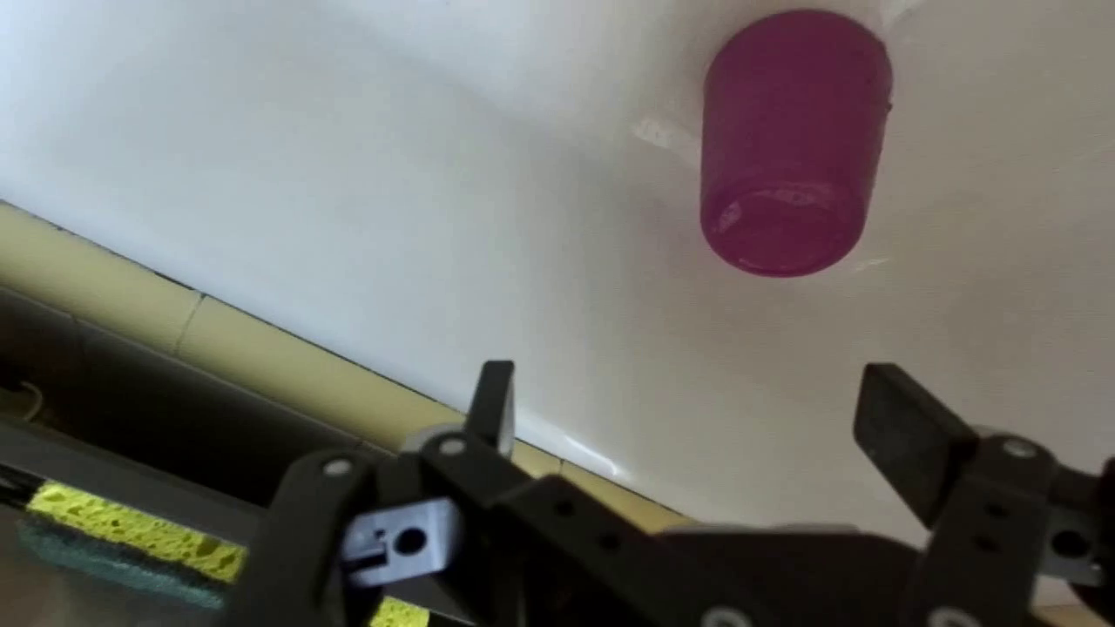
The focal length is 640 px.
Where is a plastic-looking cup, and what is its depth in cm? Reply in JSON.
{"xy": [799, 72], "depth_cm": 23.0}
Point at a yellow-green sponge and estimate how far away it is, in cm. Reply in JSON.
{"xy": [91, 534], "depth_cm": 17.8}
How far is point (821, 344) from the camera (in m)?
0.34
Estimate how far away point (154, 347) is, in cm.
23.3
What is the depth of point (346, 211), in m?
0.25
